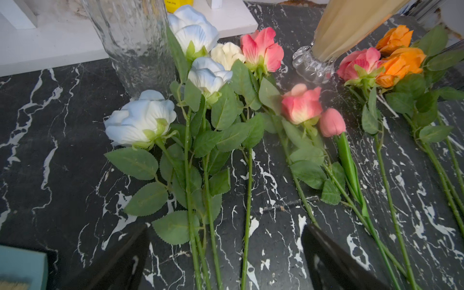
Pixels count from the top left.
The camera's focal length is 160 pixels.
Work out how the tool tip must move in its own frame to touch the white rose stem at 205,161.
1.2 in to the left; 1.4 in down; 4.9 in forward.
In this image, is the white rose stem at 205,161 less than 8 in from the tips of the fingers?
Yes.
